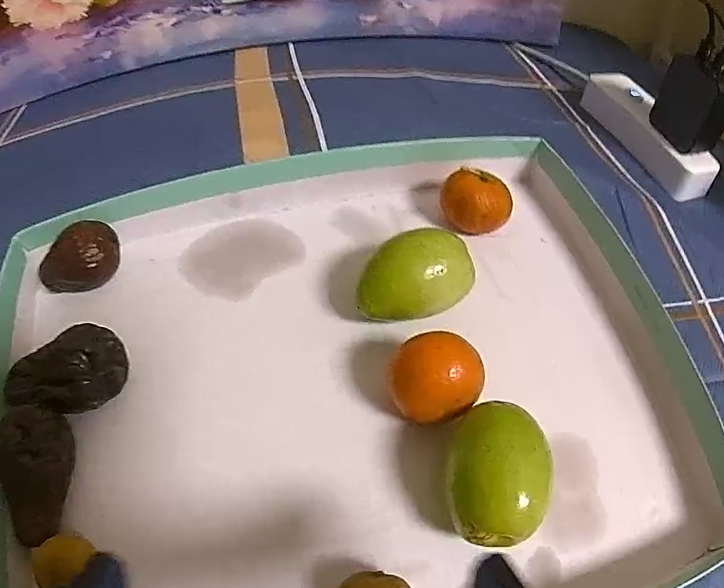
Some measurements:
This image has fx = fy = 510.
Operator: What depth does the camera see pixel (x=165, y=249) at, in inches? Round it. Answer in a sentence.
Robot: The estimated depth of pixel (x=165, y=249) from the camera is 10 inches.
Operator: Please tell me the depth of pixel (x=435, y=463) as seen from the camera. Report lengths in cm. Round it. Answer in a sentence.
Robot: Relative to the camera, pixel (x=435, y=463) sits at a depth of 18 centimetres.
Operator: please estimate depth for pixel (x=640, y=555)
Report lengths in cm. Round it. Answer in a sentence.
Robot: The distance between the lens and pixel (x=640, y=555) is 16 centimetres.
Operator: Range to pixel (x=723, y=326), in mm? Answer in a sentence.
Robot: Seen from the camera, pixel (x=723, y=326) lies at a depth of 242 millimetres.
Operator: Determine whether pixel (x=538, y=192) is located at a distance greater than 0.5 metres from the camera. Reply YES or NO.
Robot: NO
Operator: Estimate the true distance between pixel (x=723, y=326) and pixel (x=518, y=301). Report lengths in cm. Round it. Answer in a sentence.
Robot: Between pixel (x=723, y=326) and pixel (x=518, y=301), the distance is 13 centimetres.
